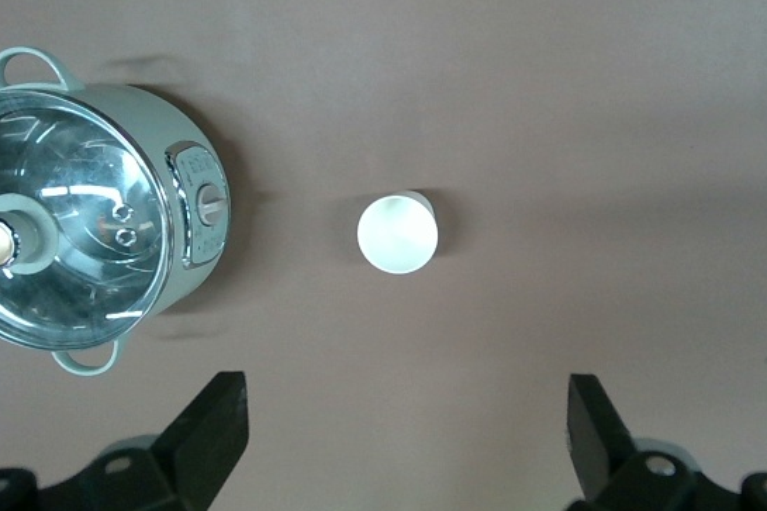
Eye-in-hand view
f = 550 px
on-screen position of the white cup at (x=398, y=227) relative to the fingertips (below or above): above
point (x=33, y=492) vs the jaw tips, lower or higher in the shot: lower
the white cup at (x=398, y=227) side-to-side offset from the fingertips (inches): 1.2 to the left
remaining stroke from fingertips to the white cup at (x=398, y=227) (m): 0.354
